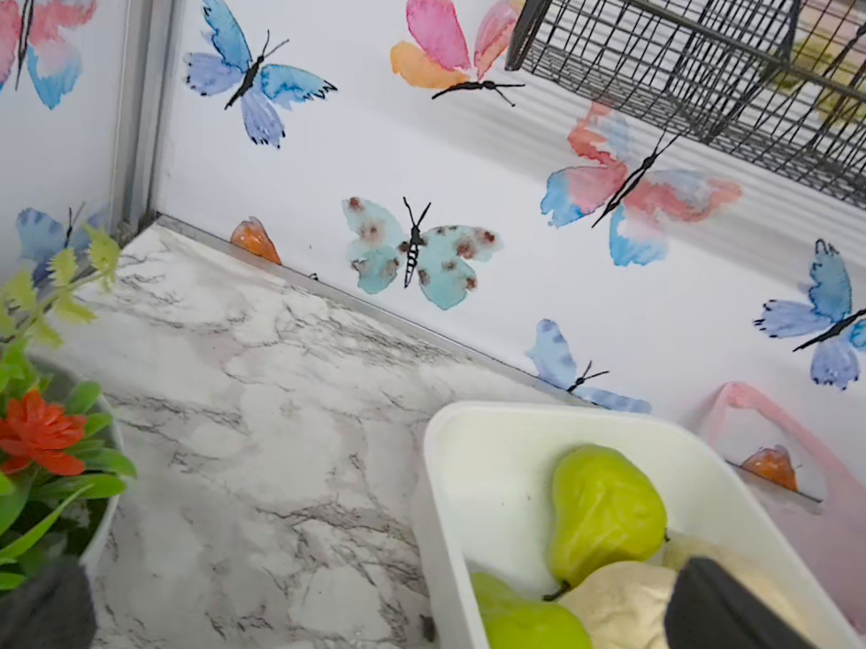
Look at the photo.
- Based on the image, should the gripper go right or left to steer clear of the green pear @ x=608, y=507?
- Left
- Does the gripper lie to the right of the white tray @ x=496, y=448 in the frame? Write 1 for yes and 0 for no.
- 0
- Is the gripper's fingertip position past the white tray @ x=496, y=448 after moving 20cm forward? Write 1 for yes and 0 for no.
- 0
